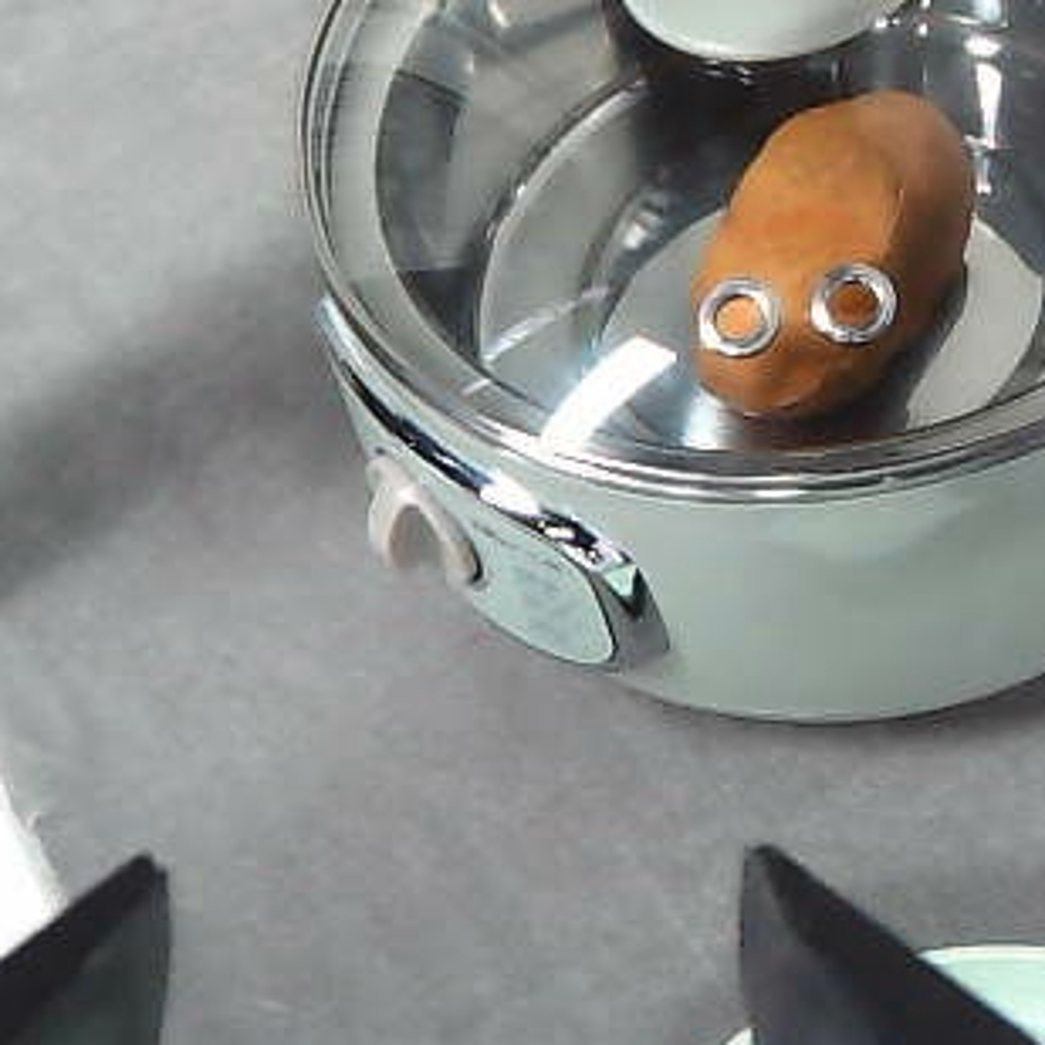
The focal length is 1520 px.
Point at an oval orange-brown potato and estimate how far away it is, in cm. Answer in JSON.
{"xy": [833, 255], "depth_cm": 36.6}
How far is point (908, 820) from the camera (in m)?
0.40
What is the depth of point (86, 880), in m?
0.45
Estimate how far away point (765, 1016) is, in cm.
11.3
